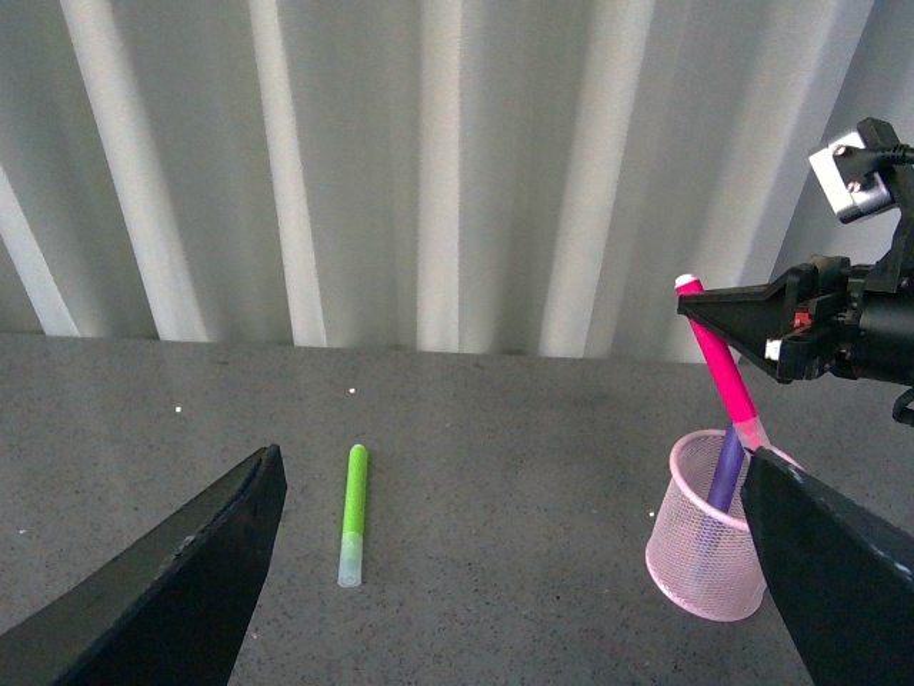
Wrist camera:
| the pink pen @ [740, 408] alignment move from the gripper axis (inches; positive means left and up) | [-6, -5] |
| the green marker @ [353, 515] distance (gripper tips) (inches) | 14 |
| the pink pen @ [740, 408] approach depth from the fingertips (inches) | 7 |
